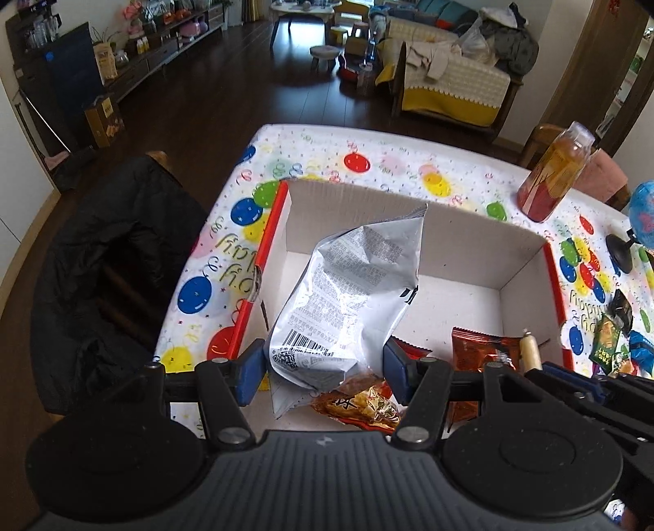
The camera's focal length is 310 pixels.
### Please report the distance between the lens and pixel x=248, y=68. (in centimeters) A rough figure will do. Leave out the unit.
223

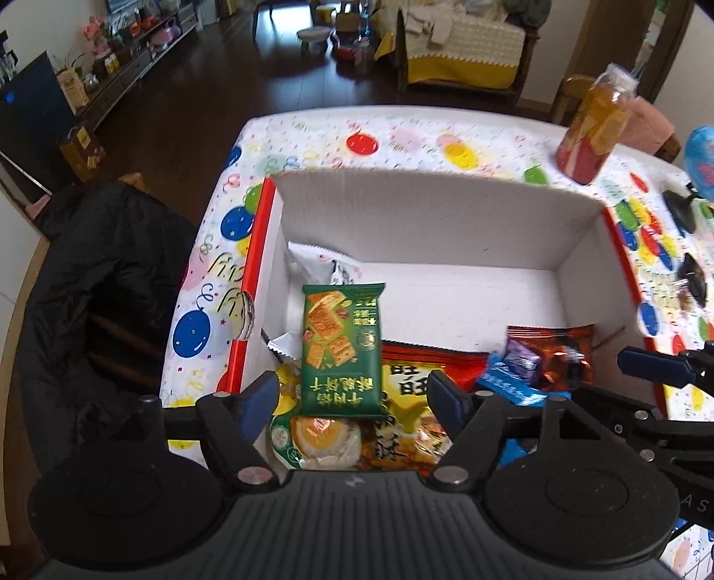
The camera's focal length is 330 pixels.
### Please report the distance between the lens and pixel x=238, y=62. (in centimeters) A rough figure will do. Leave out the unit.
210

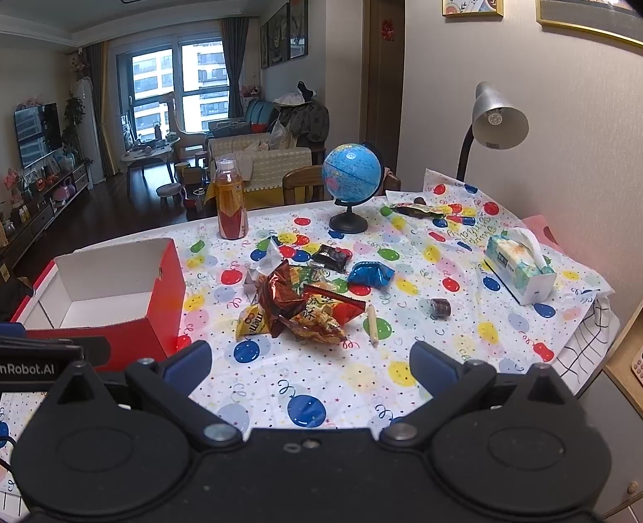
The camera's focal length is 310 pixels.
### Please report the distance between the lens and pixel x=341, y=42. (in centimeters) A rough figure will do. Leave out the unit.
191

